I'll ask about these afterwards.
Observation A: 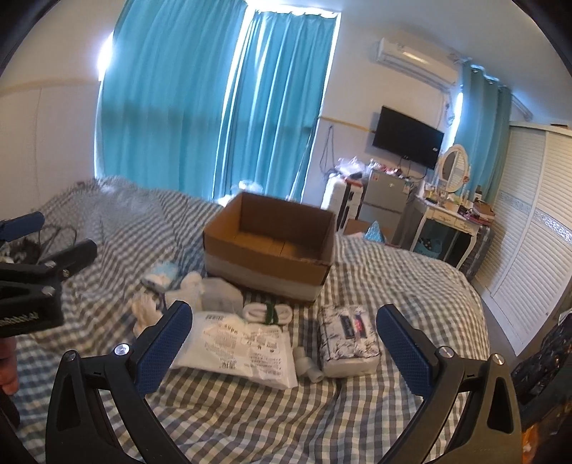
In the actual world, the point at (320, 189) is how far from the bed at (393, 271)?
1.759 meters.
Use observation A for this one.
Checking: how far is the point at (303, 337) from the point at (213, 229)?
0.252 meters.
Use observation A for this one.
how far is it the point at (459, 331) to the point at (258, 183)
2.248 meters.
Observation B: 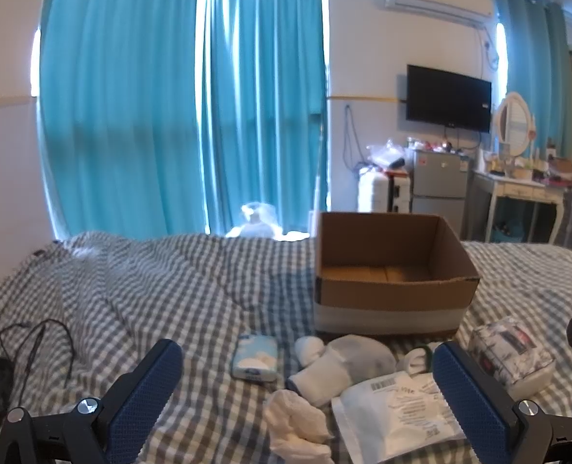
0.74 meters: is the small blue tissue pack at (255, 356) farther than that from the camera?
Nope.
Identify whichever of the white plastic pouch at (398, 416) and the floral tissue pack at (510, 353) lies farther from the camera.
The floral tissue pack.
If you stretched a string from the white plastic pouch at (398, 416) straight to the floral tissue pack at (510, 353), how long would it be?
0.184 meters.
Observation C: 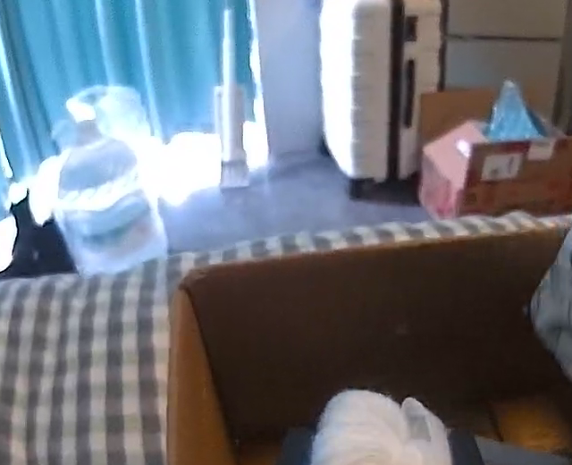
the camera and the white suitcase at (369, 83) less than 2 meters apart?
Yep.
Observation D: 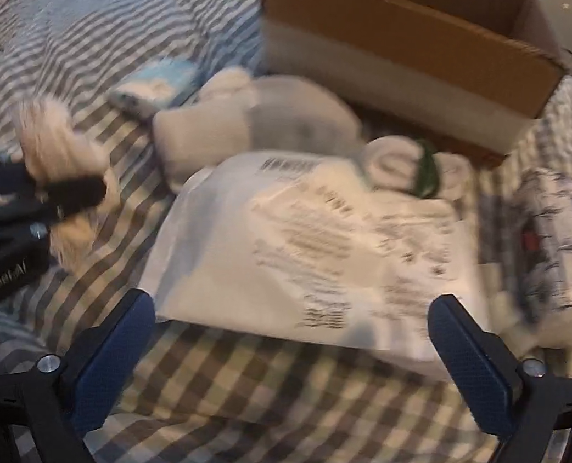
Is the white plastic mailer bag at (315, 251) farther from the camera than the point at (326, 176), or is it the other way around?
The point at (326, 176).
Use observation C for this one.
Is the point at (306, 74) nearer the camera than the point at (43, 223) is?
Nope.
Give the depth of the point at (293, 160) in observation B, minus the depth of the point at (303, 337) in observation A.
1.921 meters.
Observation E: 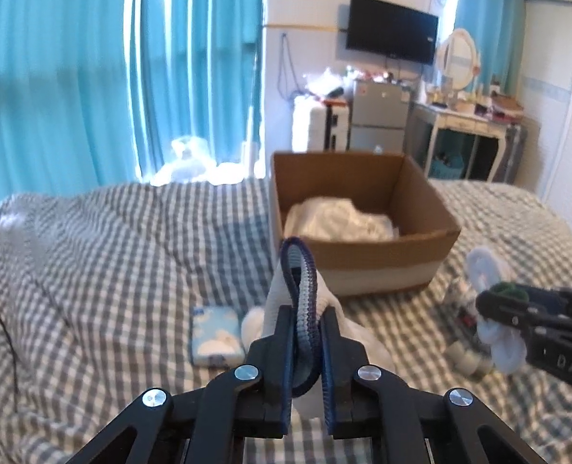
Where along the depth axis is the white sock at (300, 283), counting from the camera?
0.107 meters.
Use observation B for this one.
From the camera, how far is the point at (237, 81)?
2.086 meters.
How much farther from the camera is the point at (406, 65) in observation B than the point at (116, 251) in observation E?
1.387 meters.
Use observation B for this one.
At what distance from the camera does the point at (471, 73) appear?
1.743 meters.
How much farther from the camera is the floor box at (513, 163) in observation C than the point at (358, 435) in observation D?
1.167 meters.
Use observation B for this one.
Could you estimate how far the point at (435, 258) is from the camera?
0.491 meters.
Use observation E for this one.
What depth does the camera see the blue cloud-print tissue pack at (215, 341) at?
0.287 meters.
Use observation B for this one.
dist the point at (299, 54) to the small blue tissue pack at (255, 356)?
2.225 meters.
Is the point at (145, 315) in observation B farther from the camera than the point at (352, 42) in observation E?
Nope.
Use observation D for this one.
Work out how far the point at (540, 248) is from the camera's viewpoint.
0.163 meters.
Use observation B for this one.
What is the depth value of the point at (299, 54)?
1.980 meters.
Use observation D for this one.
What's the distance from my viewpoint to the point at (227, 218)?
0.148 meters.
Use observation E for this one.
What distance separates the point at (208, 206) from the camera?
0.521 meters.
